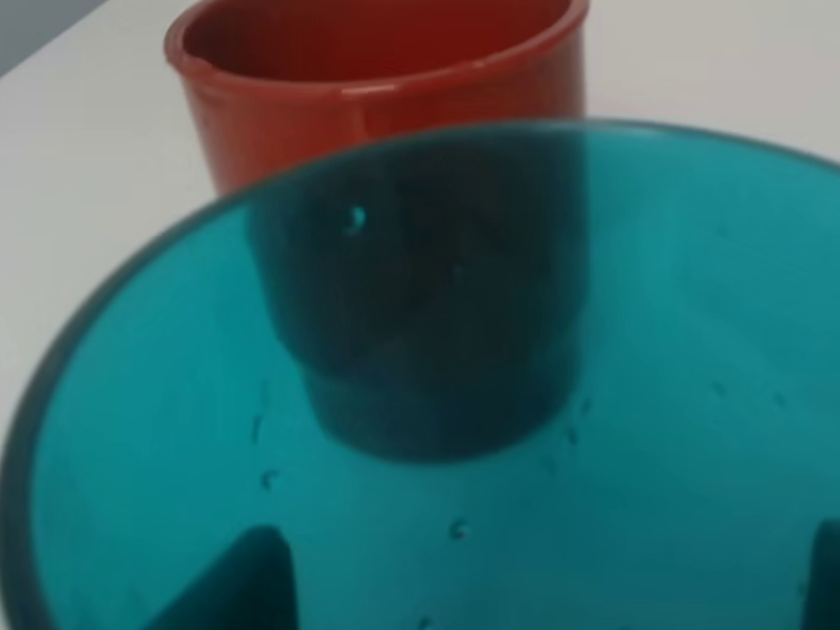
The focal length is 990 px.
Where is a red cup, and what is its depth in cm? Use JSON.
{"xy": [305, 62], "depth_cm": 22.9}
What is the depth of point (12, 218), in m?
0.337
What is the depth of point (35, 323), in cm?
28.2
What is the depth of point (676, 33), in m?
0.424
